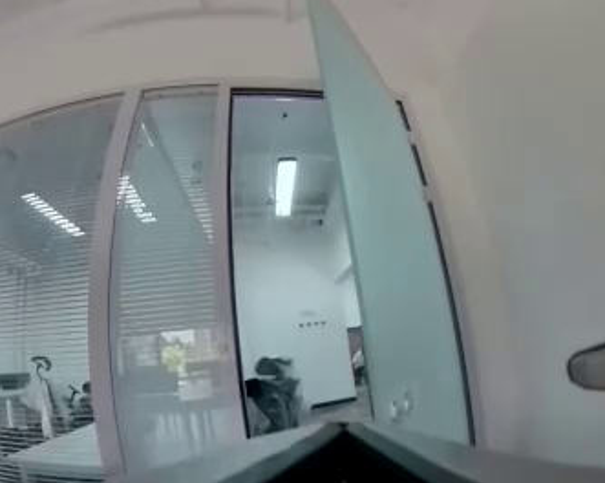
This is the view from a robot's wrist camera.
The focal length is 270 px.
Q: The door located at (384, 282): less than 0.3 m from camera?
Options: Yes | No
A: No
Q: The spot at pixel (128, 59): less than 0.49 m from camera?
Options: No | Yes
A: No
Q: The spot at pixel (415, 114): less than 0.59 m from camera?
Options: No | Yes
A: No
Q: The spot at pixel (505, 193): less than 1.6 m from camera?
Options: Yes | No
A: Yes
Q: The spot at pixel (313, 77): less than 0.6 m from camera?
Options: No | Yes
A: No
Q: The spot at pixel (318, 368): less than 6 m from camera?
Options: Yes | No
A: Yes
